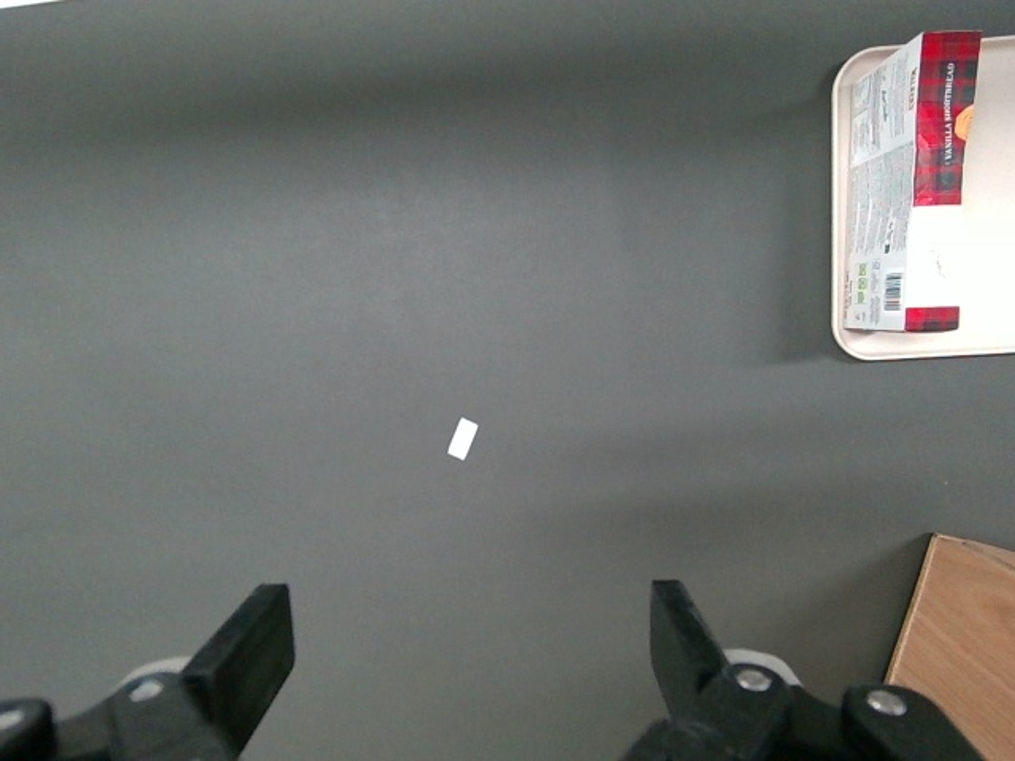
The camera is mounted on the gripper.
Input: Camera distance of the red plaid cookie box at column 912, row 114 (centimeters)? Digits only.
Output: 42.1
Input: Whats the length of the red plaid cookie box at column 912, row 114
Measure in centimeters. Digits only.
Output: 19.9
